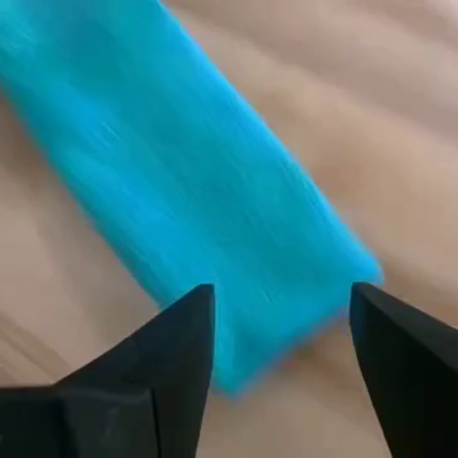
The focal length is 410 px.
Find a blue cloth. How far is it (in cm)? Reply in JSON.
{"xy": [208, 209], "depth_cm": 18.1}
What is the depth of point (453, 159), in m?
0.187
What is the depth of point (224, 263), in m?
0.176
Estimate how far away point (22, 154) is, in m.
0.203
